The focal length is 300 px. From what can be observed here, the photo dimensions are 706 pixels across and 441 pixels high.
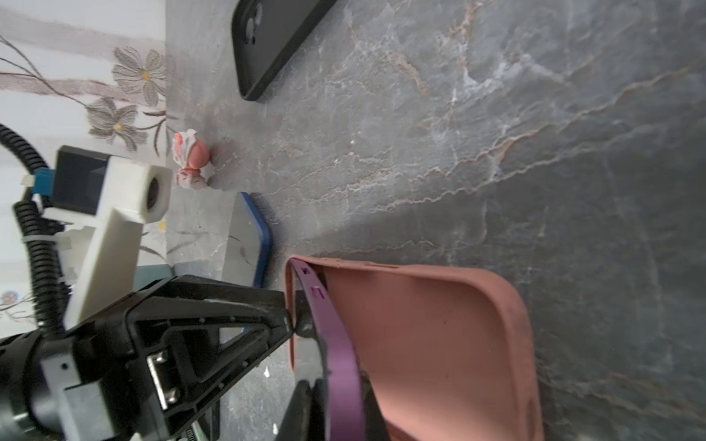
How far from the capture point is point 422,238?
13.0 cm

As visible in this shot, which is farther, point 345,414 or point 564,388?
point 564,388

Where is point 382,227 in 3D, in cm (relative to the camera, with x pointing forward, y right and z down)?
(14.7, 1.4, 0.3)

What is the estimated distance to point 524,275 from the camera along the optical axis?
0.332 feet

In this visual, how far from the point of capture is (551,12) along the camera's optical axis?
0.310 feet

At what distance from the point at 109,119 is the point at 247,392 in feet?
1.891

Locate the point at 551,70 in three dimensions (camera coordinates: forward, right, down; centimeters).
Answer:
(9.5, 5.8, -4.2)

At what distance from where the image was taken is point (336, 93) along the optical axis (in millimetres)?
172

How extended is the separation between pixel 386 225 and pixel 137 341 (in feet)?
0.430

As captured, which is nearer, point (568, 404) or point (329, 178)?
point (568, 404)

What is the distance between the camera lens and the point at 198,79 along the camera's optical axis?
15.28 inches

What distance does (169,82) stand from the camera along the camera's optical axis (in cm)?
54.5

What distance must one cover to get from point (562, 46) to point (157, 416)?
217mm

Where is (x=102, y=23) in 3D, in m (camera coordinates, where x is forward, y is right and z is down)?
(0.537, -0.465, -0.341)

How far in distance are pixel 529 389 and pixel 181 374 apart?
15.8 cm

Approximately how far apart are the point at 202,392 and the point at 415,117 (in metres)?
0.167

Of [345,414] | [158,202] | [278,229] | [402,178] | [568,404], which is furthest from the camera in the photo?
[278,229]

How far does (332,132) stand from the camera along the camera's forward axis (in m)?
0.175

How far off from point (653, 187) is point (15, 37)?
2.593 ft

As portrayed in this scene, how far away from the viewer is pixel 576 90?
0.090 m

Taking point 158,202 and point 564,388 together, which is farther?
point 158,202

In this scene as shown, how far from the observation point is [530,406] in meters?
0.095

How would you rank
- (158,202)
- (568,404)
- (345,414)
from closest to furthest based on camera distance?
(345,414)
(568,404)
(158,202)
